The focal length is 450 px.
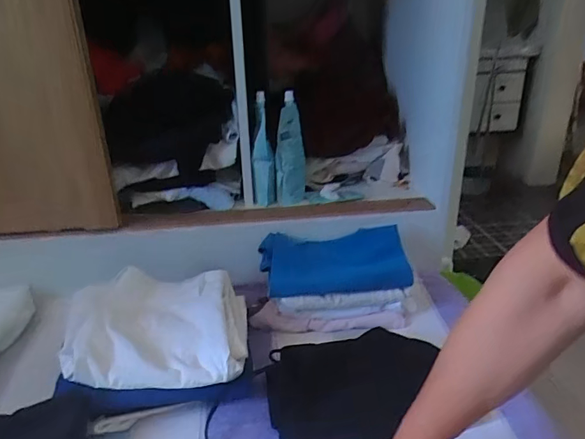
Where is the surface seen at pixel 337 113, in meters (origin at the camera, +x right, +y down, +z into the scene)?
(0.116, -0.272, 1.159)

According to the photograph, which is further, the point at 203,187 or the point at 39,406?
the point at 203,187

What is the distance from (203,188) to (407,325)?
0.46m

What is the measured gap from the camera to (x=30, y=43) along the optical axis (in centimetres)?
72.1

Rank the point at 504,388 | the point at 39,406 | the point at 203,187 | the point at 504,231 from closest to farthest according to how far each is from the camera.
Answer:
the point at 504,388 < the point at 39,406 < the point at 203,187 < the point at 504,231

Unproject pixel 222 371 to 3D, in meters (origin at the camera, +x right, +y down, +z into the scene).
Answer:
(-0.093, 0.203, 0.604)

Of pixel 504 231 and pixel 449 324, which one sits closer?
pixel 449 324

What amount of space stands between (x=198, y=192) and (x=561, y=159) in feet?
7.72

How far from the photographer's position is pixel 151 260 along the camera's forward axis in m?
0.84

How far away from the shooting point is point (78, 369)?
23.17 inches

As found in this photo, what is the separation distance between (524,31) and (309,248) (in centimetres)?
192.6

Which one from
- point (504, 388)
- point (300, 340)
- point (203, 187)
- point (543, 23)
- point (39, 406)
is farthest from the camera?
point (543, 23)

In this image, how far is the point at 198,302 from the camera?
686 mm

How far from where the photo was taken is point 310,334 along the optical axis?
0.78 m

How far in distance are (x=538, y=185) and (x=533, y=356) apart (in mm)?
2386

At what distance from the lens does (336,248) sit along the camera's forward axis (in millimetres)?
818

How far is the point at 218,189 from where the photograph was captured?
0.90 metres

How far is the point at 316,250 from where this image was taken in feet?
2.67

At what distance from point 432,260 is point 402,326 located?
0.17 m

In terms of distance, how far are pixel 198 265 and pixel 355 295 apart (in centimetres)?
29.9

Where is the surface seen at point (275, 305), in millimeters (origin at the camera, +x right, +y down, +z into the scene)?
(-28, 145, 758)

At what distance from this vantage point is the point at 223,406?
625mm
